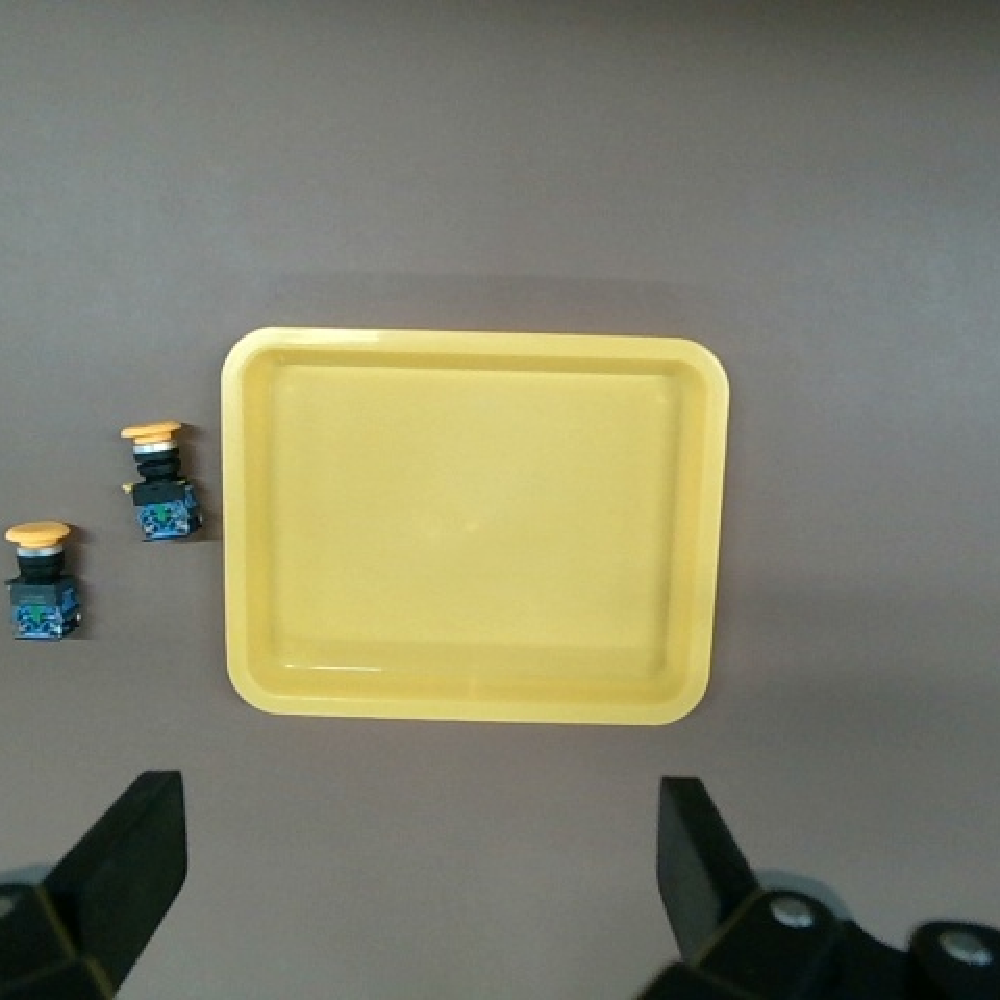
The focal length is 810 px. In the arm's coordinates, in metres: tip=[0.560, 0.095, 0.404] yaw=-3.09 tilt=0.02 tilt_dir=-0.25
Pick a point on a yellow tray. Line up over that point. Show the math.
Yellow tray: pixel (471, 519)
Where the gripper would land: (476, 524)
Error right in the picture ≈ -0.003 m
Error up in the picture ≈ 0.004 m
Picture right, in the arm's axes = (cos(yaw), sin(yaw)) = (cos(-3.09), sin(-3.09)) = (-0.999, -0.052)
Picture up, in the arm's axes = (-sin(yaw), cos(yaw)) = (0.052, -0.999)
Move = error right × picture right + error up × picture up = -0.003 × (-0.999, -0.052) + 0.004 × (0.052, -0.999) = (0.003, -0.004) m
New position = tip + move = (0.560, 0.095) + (0.003, -0.004) = (0.563, 0.091) m
Distance to move = √(0.003² + (-0.004)²) = 0.005 m
Lined up before moving (within 0.02 m)? 0.005 < 0.02, so yes
